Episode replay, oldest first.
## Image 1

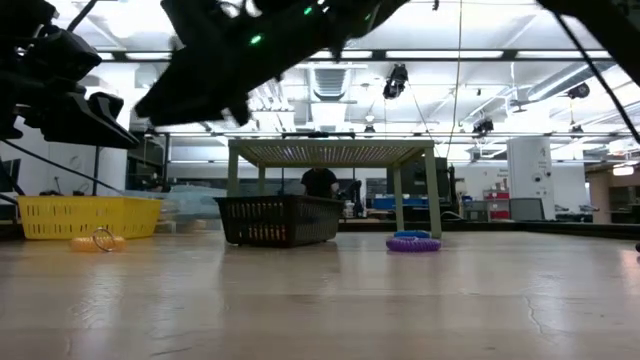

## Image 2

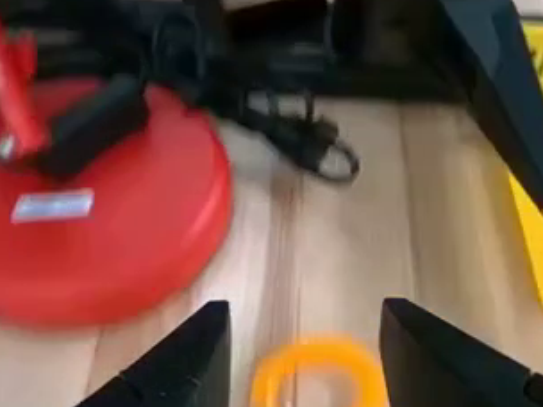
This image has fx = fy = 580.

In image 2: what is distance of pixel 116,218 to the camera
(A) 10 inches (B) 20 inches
(A) 10 inches
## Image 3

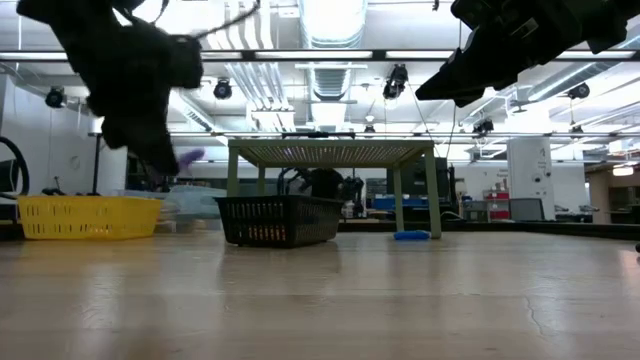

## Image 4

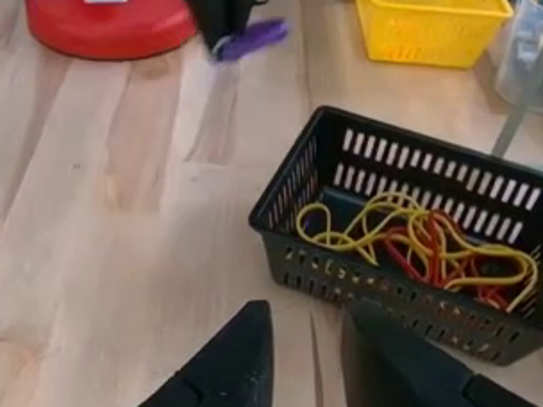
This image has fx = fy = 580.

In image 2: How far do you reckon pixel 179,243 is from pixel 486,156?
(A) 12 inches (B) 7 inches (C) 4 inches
(B) 7 inches
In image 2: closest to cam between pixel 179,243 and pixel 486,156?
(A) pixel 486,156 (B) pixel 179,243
(B) pixel 179,243
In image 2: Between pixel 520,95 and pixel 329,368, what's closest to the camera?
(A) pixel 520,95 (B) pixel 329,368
(A) pixel 520,95
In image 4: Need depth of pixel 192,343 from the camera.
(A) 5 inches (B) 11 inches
(B) 11 inches
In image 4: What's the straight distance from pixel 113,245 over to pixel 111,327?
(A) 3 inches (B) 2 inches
(B) 2 inches
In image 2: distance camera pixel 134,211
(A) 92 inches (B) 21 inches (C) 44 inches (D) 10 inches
(D) 10 inches
